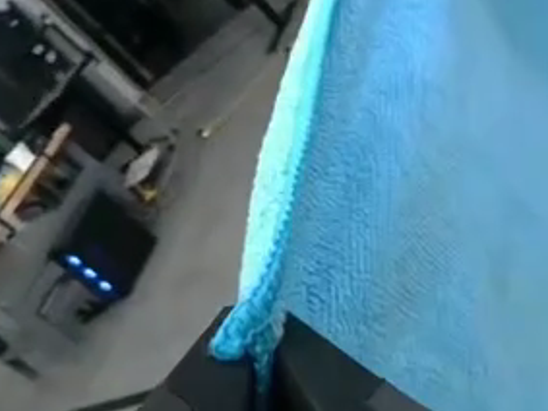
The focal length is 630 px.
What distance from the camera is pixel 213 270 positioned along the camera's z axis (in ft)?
9.667

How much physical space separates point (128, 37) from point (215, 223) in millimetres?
2215

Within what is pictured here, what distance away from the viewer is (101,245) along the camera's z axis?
11.108 ft

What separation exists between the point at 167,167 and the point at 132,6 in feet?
4.276

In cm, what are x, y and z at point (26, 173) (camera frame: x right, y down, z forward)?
(-146.2, -19.1, 354.6)

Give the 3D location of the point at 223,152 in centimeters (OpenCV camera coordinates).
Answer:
(-32.2, -32.9, 389.8)

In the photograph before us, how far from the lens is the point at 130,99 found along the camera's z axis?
481.6cm

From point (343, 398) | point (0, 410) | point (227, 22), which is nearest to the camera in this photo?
point (343, 398)

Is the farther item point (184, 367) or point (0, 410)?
point (0, 410)

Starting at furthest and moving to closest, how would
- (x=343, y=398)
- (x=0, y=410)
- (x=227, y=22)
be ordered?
(x=227, y=22)
(x=0, y=410)
(x=343, y=398)

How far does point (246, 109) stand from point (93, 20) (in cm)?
155.2

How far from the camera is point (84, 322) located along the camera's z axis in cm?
359.4

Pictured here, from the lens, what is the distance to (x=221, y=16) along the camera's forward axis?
481.2 centimetres

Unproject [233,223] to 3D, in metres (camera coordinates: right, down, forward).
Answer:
(-0.211, 0.092, 3.128)

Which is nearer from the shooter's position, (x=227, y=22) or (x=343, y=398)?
(x=343, y=398)

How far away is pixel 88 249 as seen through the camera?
3.329 m

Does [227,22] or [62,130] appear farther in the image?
[227,22]

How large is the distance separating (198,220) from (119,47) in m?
2.008

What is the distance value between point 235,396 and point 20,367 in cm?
394.6

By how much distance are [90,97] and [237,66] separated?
117.7cm

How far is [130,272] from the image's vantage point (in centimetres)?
345.6

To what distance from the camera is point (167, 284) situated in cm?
318.0

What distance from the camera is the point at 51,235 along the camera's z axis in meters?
3.390
